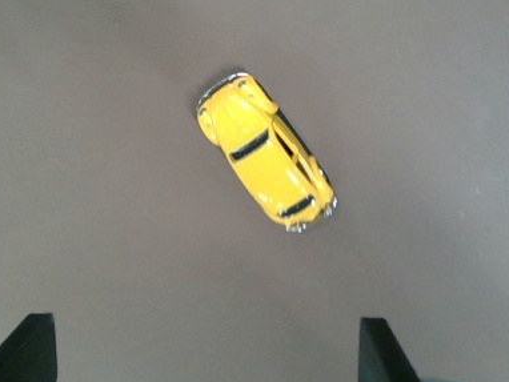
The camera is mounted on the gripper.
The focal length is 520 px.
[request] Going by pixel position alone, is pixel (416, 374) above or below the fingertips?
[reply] below
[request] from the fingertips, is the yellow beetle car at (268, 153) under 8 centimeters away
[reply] no
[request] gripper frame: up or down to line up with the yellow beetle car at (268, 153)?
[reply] up
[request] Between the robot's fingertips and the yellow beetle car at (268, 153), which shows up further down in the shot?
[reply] the robot's fingertips
